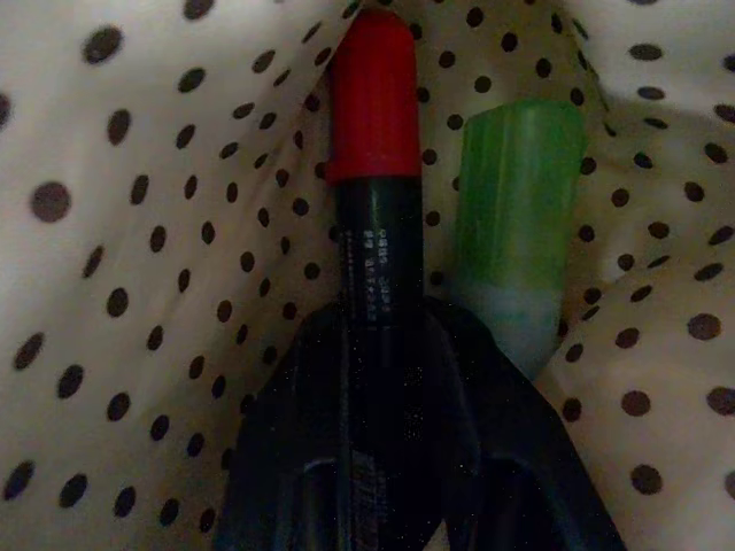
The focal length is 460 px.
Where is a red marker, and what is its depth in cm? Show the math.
Location: (374, 173)
Edge pixels: (343, 282), (422, 279)
Size in pixels = √((422 − 343)² + (282 − 279)²) = 79 px
Real size ≈ 1.6 cm
Depth = focal length × real size / size in pixels = 460 × 1.6 / 79 = 9.3 cm
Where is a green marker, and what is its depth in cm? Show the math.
Location: (516, 218)
Edge pixels: (454, 226), (570, 244)
Size in pixels = √((570 − 454)² + (244 − 226)²) = 117 px
Real size ≈ 2.4 cm
Depth = focal length × real size / size in pixels = 460 × 2.4 / 117 = 9.4 cm
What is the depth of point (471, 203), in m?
0.097
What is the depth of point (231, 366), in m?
0.091
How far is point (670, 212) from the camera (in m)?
0.092
